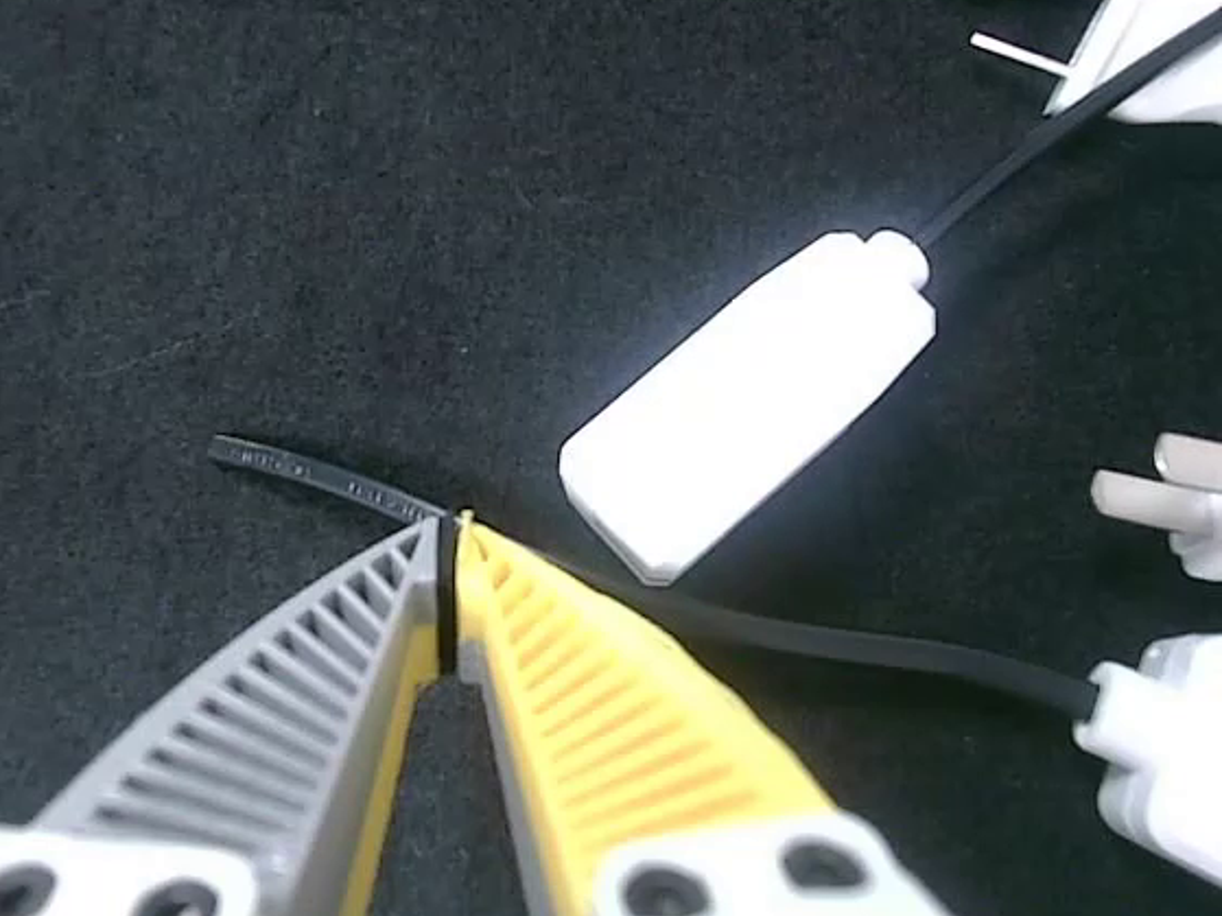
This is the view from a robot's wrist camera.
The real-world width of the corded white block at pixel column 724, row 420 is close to 2 cm.
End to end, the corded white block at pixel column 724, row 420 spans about 5 cm.
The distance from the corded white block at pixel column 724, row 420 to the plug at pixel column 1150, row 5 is 9 cm.
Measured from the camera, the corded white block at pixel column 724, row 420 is 12 cm away.
